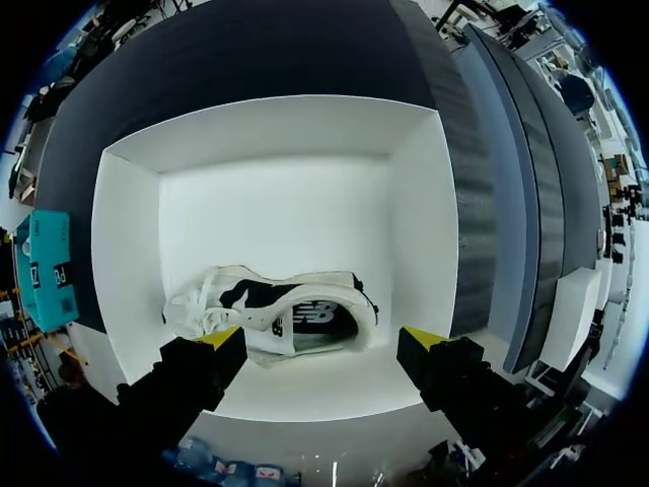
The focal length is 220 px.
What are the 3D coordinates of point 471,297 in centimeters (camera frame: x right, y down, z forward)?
(27.8, 9.2, 32.4)

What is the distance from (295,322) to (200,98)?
0.404 m

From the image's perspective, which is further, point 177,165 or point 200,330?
point 177,165

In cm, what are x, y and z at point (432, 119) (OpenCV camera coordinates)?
(10.5, -12.3, 15.7)

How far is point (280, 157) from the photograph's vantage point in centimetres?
28.1

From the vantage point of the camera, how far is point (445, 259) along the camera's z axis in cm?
17.5

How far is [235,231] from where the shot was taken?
11.15 inches

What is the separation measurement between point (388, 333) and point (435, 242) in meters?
0.179

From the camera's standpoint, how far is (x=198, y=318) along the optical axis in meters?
0.206

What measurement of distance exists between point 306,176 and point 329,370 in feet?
0.846

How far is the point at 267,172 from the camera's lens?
0.926ft

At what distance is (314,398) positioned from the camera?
181mm

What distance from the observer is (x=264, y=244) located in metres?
0.287

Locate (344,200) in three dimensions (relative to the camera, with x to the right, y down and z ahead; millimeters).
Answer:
(30, -67, 292)

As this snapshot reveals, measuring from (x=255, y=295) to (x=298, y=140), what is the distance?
0.190m

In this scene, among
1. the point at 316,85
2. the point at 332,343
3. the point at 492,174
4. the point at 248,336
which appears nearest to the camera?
the point at 248,336

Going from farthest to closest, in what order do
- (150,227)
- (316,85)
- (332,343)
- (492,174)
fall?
1. (492,174)
2. (316,85)
3. (150,227)
4. (332,343)

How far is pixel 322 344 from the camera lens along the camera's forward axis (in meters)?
0.231

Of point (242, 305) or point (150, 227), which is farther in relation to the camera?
point (150, 227)

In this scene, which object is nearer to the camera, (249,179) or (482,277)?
(249,179)

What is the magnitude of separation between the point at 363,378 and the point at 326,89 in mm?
424

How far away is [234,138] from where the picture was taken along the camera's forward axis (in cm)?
20.9

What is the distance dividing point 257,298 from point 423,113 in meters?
0.257
